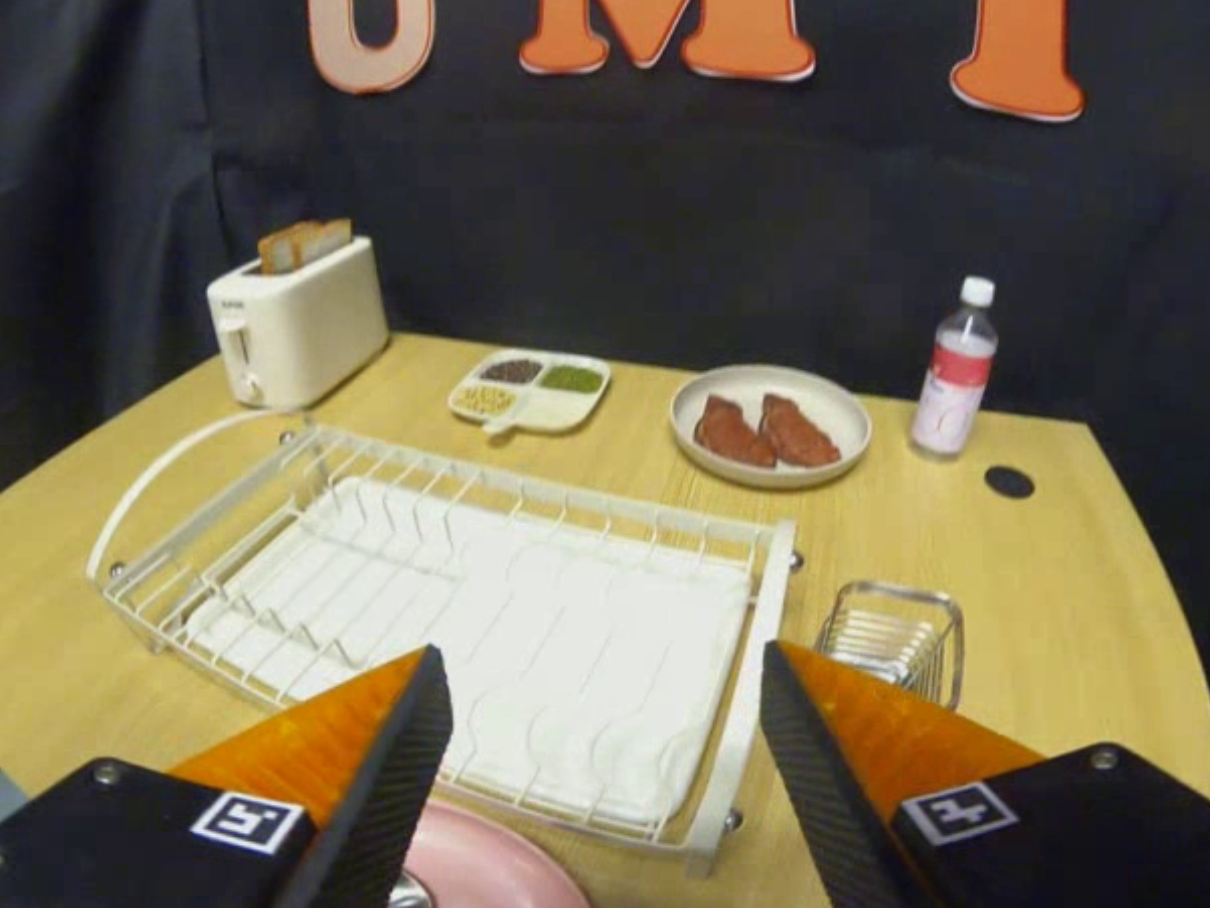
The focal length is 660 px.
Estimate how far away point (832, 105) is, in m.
0.609
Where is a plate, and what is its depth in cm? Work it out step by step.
Pixel: (745, 381)
Edge pixels: (673, 426), (870, 426)
Apparent size = 870 - 673 = 197 px
Physical size ≈ 19.6 cm
Depth = focal length × physical size / apparent size = 660 × 19.6 / 197 = 65.7 cm
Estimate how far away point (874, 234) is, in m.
0.666
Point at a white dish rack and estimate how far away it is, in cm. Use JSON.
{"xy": [592, 598], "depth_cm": 41.0}
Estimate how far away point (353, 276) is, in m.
0.715
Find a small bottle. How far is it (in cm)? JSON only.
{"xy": [969, 341], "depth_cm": 52.0}
